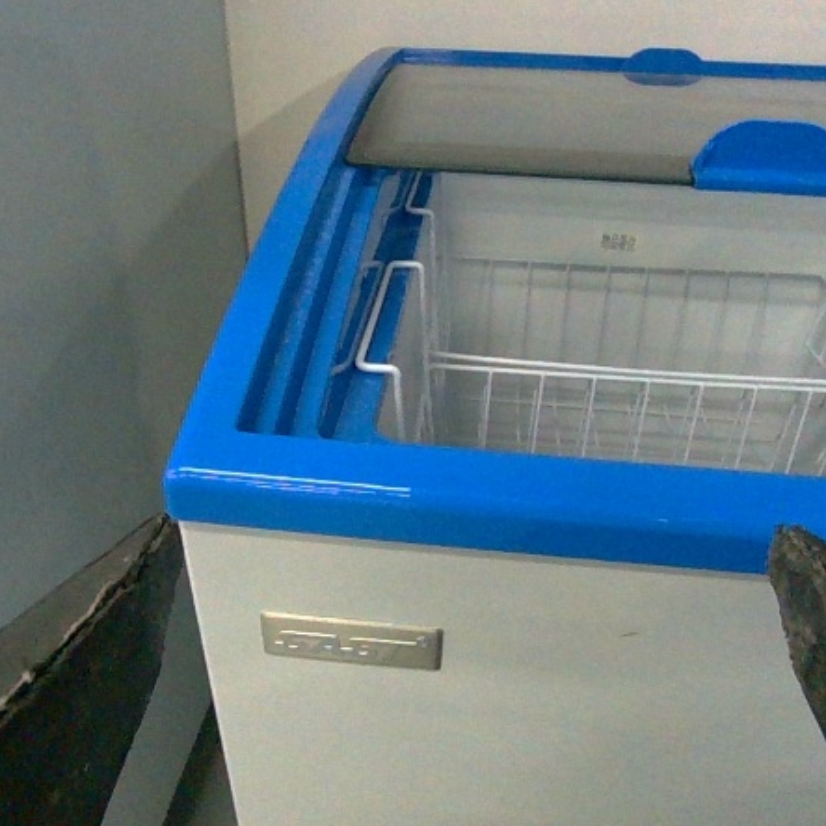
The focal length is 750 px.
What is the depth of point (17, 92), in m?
0.441
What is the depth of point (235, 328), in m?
0.299
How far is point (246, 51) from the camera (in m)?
0.748
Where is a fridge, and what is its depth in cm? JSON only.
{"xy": [581, 322], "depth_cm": 79.2}
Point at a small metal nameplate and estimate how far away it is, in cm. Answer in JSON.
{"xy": [345, 640], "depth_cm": 28.6}
